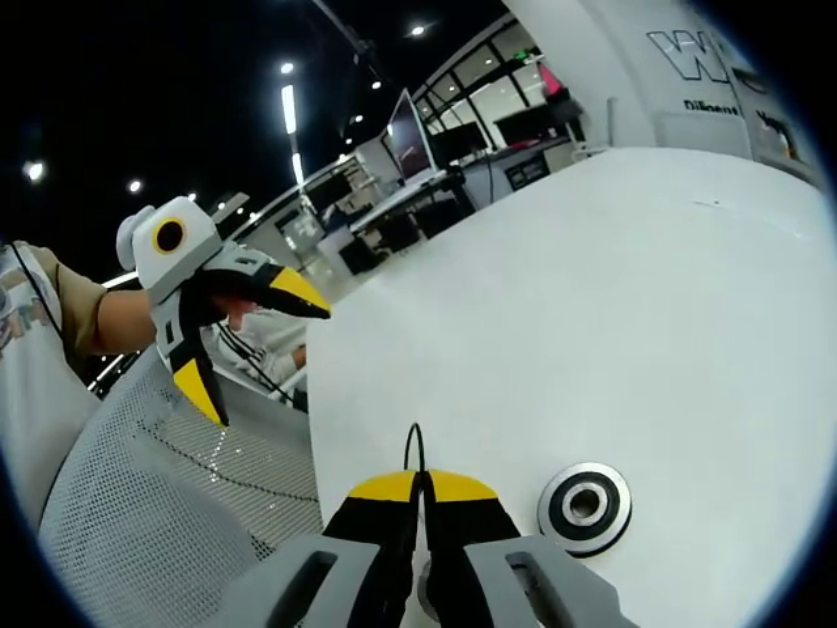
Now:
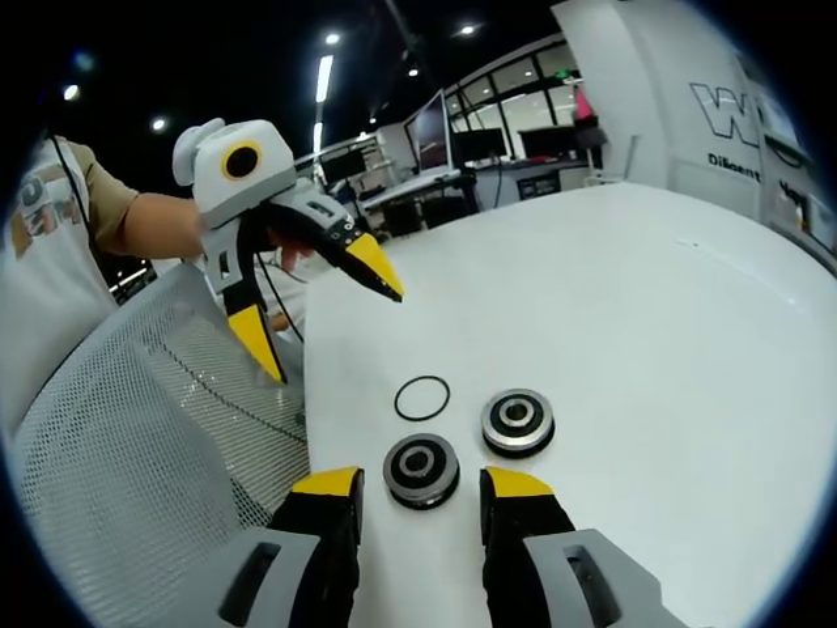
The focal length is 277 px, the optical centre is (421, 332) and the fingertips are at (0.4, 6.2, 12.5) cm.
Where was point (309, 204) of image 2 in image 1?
[237, 261]
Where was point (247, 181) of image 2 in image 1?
[179, 253]
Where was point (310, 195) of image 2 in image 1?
[237, 252]
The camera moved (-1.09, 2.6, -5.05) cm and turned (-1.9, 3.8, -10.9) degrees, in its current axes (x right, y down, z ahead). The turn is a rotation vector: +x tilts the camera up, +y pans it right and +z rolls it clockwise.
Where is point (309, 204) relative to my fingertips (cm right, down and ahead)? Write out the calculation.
In image 1: (237, 261)
Lens distortion: too large to triangulate
Depth ≈ 17.3 cm
Right of the camera ≈ -8.1 cm
Down from the camera ≈ -9.2 cm
From the fingertips = (right, down, depth) − fingertips = (-8.1, -9.2, 17.3) − (0.4, 6.2, 12.5) = (-8.5, -15.4, 4.8) cm
Would closing now pinch that exact spot? no
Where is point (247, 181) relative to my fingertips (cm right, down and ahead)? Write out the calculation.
In image 1: (179, 253)
Lens distortion: too large to triangulate
Depth ≈ 13.8 cm
Right of the camera ≈ -11.6 cm
Down from the camera ≈ -10.1 cm
From the fingertips = (right, down, depth) − fingertips = (-11.6, -10.1, 13.8) − (0.4, 6.2, 12.5) = (-12.0, -16.3, 1.3) cm
Would closing now pinch that exact spot? no
